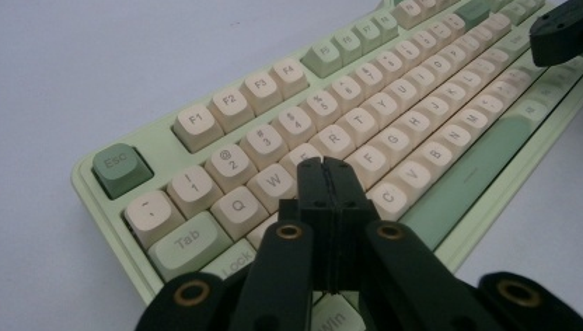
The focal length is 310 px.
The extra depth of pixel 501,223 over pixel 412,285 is 11.0 cm.
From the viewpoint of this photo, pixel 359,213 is 7.4 cm away.
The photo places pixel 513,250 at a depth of 15.5 cm.
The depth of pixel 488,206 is 14.2 cm.
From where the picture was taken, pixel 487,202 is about 14.3 cm away.
